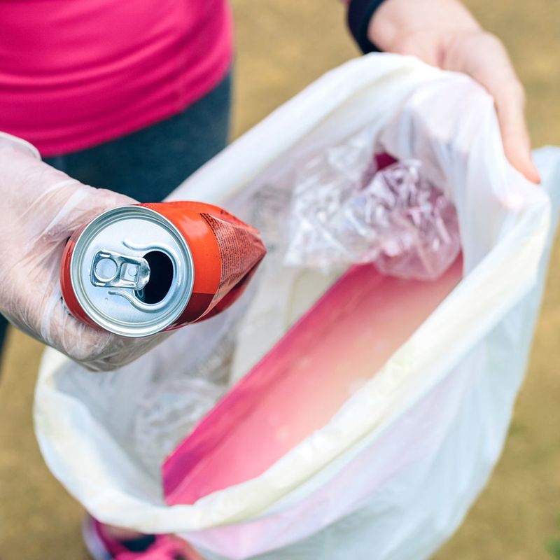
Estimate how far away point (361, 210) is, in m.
0.782
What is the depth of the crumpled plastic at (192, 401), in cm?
82.3
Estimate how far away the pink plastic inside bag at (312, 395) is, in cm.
77.1
